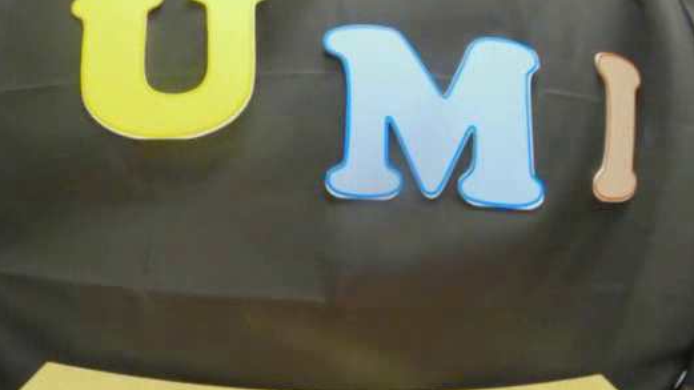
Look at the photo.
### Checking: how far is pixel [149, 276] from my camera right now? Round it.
Roughly 63 centimetres from the viewpoint.

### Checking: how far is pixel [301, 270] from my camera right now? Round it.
Roughly 68 centimetres from the viewpoint.

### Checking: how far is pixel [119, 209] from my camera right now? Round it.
Roughly 63 centimetres from the viewpoint.

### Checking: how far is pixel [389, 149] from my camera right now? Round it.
Roughly 69 centimetres from the viewpoint.

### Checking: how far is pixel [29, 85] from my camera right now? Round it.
Roughly 60 centimetres from the viewpoint.

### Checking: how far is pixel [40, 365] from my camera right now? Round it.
Roughly 59 centimetres from the viewpoint.

